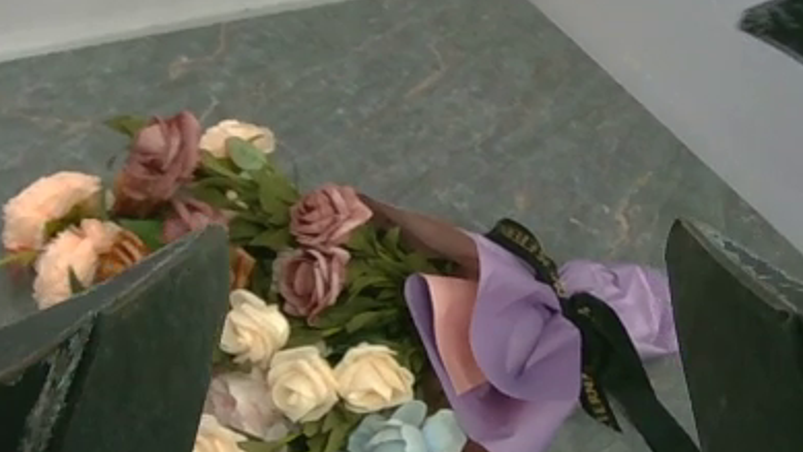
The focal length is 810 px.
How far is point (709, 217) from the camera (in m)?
0.879
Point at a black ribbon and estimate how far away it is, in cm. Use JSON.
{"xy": [616, 374], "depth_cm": 64.9}
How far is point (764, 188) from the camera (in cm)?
94.5
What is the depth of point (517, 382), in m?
0.556
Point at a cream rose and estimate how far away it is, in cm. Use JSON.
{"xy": [372, 382], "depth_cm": 50.0}
